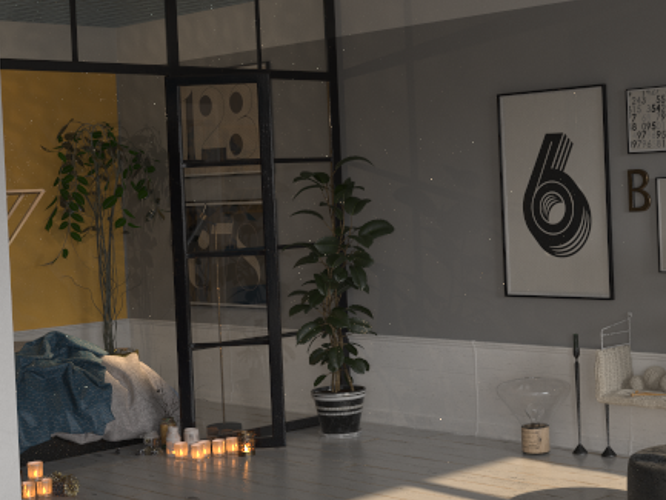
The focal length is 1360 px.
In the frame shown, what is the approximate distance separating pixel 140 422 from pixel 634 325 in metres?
3.16

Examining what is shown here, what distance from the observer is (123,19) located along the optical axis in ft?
26.9

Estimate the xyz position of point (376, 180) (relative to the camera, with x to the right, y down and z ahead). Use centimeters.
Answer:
(29, -46, 911)

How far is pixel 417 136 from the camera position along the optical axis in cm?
880

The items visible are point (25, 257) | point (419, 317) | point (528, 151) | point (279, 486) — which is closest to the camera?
point (279, 486)

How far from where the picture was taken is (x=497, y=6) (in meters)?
8.21

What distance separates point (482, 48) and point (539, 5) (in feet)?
1.67

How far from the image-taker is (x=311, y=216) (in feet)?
30.2

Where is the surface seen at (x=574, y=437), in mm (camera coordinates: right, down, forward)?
(1424, 1107, 7962)

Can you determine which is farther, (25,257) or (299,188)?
(25,257)

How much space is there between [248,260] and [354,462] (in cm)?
143

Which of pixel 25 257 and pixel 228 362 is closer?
pixel 228 362

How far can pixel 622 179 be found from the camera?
7.60m

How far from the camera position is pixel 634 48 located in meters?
7.48

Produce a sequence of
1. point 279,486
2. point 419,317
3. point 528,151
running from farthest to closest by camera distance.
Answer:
point 419,317 > point 528,151 > point 279,486

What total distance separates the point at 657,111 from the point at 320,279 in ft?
7.84

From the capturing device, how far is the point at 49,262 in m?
10.9

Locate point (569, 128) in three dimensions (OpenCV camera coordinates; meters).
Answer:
(1.38, -0.71, 7.83)

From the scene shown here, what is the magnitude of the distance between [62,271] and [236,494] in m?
4.21

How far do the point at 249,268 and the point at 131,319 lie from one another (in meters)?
3.12

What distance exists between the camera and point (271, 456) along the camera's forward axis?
827cm

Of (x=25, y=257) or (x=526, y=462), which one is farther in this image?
(x=25, y=257)

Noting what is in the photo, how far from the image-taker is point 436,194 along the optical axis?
8.70 metres
